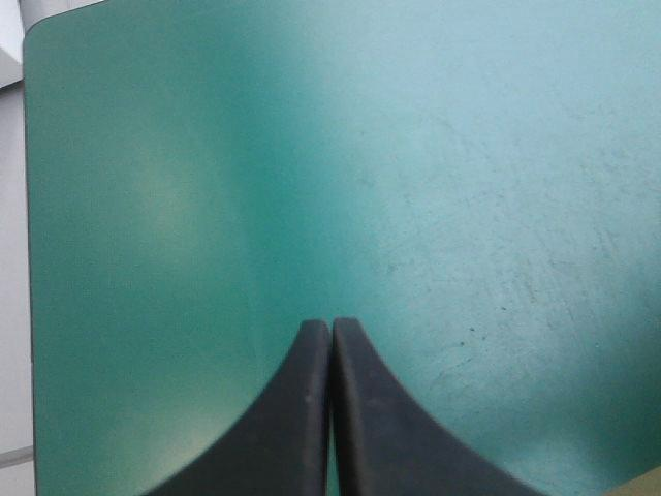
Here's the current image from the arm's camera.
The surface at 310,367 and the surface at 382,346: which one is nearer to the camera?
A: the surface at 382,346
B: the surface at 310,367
B
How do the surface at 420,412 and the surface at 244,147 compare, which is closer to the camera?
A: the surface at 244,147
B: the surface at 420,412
B
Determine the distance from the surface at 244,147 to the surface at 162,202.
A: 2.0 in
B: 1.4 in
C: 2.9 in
C
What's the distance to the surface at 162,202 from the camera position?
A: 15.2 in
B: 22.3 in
A
